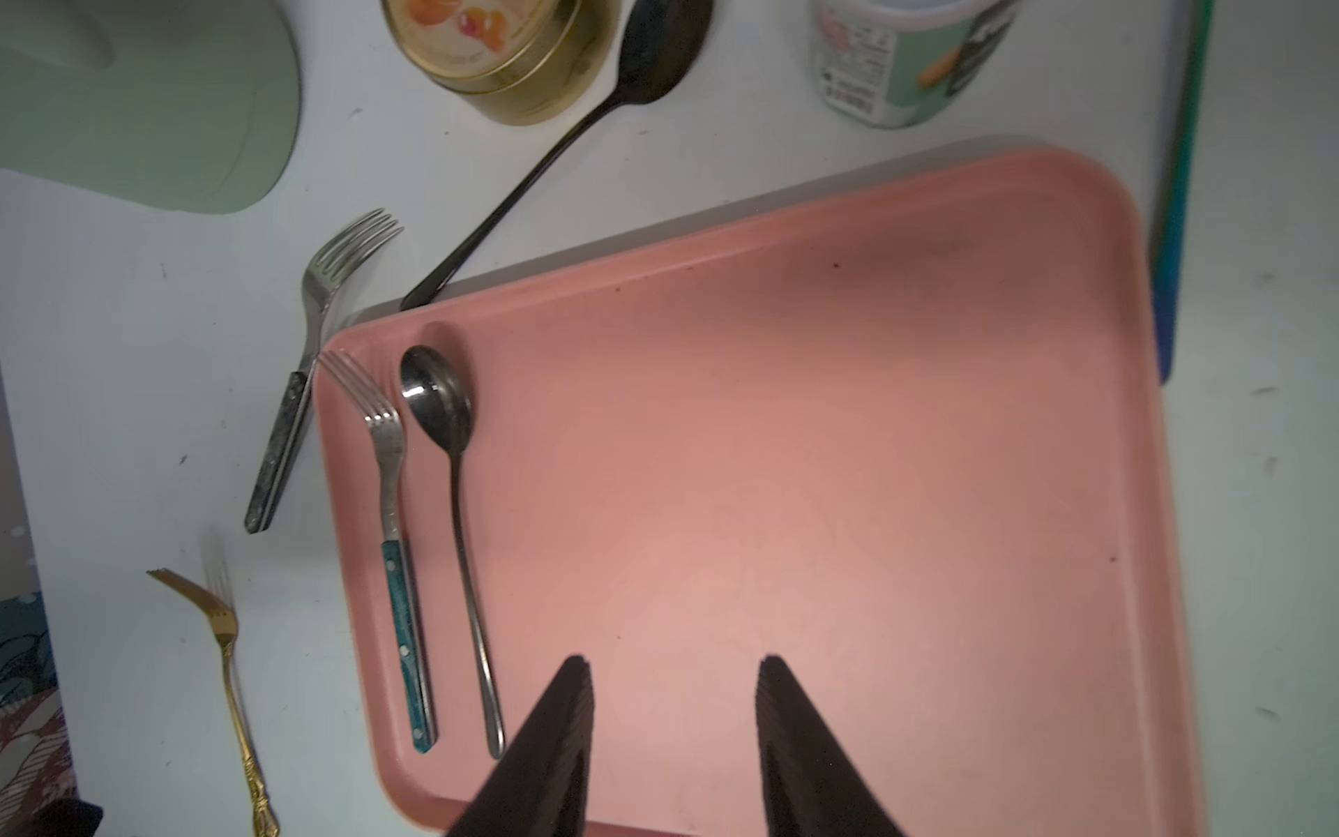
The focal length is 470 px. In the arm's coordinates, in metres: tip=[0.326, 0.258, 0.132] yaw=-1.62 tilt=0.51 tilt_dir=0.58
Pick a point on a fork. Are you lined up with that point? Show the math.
Fork: at (360, 239)
Where the gripper would land: (758, 522)
Offset right in the picture ≈ -0.224 m
Offset up in the picture ≈ 0.131 m
Picture right, in the arm's axes = (cos(yaw), sin(yaw)) = (cos(-1.62), sin(-1.62)) = (-0.049, -0.999)
Picture up, in the arm's axes = (-sin(yaw), cos(yaw)) = (0.999, -0.049)
Move = offset right × picture right + offset up × picture up = -0.224 × (-0.049, -0.999) + 0.131 × (0.999, -0.049) = (0.142, 0.217) m
New position = tip + move = (0.326, 0.258) + (0.142, 0.217) = (0.468, 0.475) m
Length of the move = √(0.142² + 0.217²) = 0.259 m
Lined up (within 0.02 m)? 0.259 ≥ 0.02, so no
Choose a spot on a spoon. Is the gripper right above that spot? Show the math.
Spoon: at (653, 79)
Where the gripper would land: (758, 522)
Offset right in the picture ≈ -0.047 m
Offset up in the picture ≈ 0.178 m
Picture right, in the arm's axes = (cos(yaw), sin(yaw)) = (cos(-1.62), sin(-1.62)) = (-0.049, -0.999)
Picture up, in the arm's axes = (-sin(yaw), cos(yaw)) = (0.999, -0.049)
Move = offset right × picture right + offset up × picture up = -0.047 × (-0.049, -0.999) + 0.178 × (0.999, -0.049) = (0.180, 0.038) m
New position = tip + move = (0.326, 0.258) + (0.180, 0.038) = (0.506, 0.296) m
Length of the move = √(0.180² + 0.038²) = 0.184 m
Lined up (within 0.02 m)? 0.184 ≥ 0.02, so no
